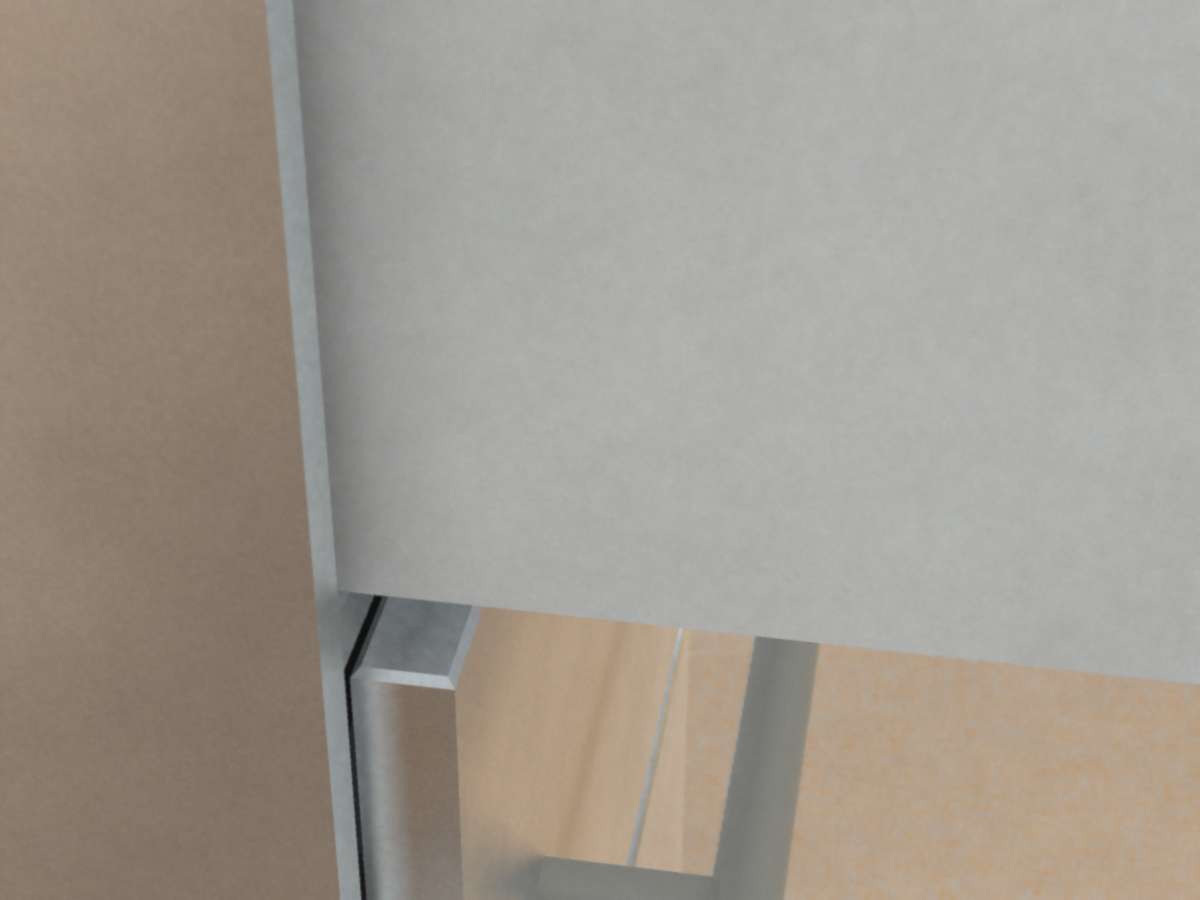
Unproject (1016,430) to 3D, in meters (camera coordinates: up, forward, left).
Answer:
(0.002, 0.226, -0.041)

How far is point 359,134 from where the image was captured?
0.220m

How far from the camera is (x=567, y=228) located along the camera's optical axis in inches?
8.75

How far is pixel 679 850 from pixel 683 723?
0.138 feet

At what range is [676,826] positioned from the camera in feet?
1.823

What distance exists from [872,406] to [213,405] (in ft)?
0.213

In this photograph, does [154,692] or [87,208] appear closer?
[87,208]

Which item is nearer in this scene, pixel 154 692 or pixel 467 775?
pixel 154 692

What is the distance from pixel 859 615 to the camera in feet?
0.796

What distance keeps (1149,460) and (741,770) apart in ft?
0.456

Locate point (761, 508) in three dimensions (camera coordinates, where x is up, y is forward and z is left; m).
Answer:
(-0.006, 0.237, -0.017)

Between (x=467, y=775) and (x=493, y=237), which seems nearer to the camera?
(x=493, y=237)

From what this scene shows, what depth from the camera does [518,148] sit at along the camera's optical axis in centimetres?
21.8

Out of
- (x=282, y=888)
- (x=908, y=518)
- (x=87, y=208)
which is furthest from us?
(x=282, y=888)

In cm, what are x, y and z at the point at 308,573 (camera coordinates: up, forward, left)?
(-1.3, 23.4, 3.0)

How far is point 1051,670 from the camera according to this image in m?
2.112

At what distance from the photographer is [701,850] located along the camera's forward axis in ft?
6.288

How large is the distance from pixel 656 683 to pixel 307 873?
22.0 cm

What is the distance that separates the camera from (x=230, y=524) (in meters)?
0.232

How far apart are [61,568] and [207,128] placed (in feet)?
0.186

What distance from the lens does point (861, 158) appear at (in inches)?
8.38

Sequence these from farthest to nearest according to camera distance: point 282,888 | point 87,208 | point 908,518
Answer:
1. point 282,888
2. point 908,518
3. point 87,208

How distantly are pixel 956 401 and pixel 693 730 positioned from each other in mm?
1834
